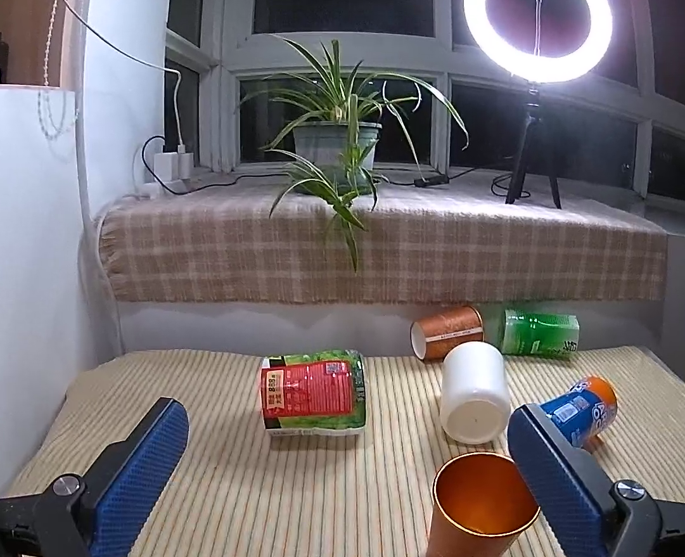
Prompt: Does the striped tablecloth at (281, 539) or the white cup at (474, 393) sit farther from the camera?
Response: white cup

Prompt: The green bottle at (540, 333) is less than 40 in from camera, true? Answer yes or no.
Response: yes

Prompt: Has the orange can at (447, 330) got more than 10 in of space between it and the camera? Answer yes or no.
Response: yes

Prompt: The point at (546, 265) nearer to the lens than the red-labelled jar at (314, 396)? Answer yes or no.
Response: no

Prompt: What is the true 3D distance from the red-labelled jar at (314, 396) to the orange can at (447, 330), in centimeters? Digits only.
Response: 22.6

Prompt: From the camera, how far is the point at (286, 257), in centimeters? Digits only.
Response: 51.1

